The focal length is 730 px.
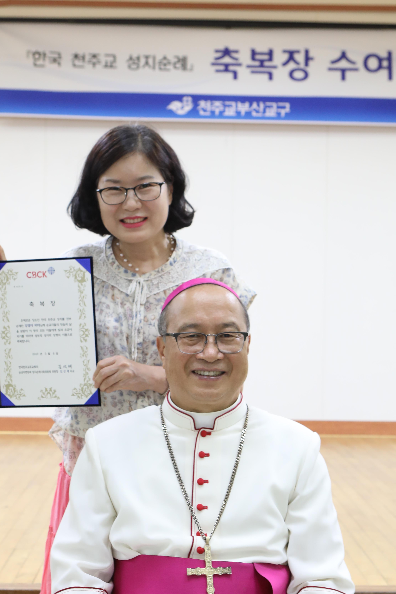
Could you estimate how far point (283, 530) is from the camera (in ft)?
4.87

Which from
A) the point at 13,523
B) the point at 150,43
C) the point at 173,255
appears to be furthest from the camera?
the point at 150,43

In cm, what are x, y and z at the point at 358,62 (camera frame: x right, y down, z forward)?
(121, -176, 561)

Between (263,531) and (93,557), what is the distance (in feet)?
1.18

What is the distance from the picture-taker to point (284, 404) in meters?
5.82

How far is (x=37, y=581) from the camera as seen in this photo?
2436 mm

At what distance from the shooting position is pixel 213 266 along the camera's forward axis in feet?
5.95

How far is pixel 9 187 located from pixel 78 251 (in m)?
4.08

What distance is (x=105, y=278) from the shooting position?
6.03 feet

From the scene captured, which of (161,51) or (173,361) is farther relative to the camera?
(161,51)

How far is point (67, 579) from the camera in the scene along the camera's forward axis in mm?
1466

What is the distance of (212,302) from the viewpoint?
4.97 ft

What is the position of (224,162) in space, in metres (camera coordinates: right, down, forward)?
(0.21, -1.05, 5.77)

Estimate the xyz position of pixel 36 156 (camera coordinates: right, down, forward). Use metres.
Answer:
(-1.26, -1.09, 5.74)

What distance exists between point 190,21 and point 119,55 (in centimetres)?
58

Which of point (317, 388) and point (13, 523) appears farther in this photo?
point (317, 388)

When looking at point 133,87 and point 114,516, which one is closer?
point 114,516

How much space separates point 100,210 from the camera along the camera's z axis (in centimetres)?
176

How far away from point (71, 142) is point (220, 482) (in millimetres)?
4609

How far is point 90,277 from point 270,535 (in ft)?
2.49

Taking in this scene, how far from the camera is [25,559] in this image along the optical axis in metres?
2.70

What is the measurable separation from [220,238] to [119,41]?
1.65 m

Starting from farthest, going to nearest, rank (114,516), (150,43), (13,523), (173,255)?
1. (150,43)
2. (13,523)
3. (173,255)
4. (114,516)
